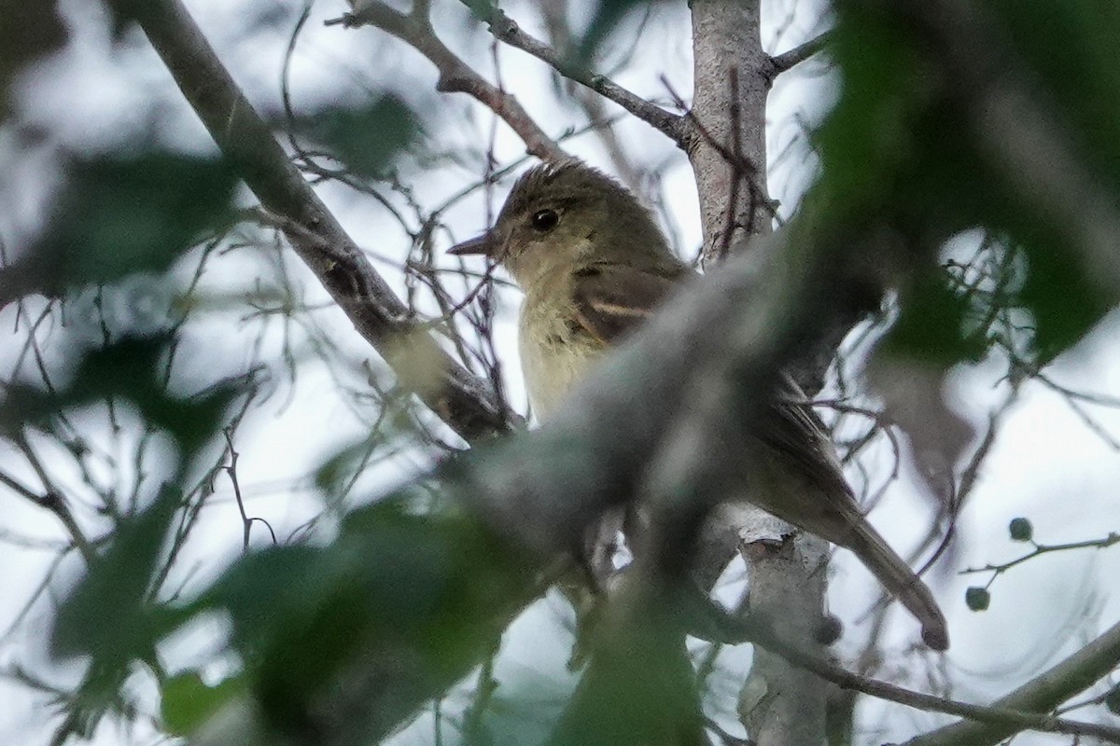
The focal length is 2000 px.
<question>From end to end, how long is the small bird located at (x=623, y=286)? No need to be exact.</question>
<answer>About 130 millimetres</answer>
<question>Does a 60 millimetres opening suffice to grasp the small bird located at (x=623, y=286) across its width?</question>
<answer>Yes</answer>
